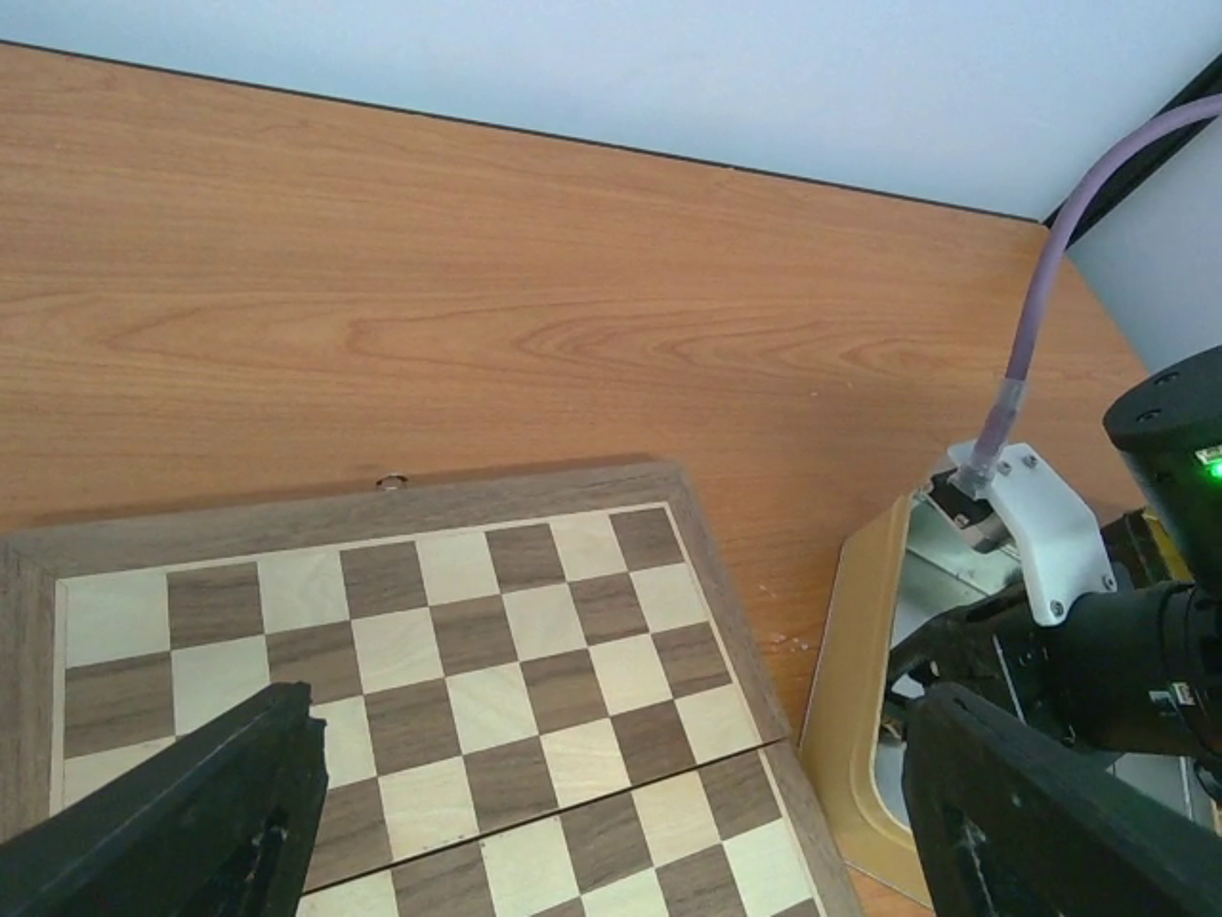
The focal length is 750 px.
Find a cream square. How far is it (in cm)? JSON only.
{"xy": [117, 616], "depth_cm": 26.0}
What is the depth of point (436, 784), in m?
0.267
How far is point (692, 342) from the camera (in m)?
0.477
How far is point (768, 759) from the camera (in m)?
0.317
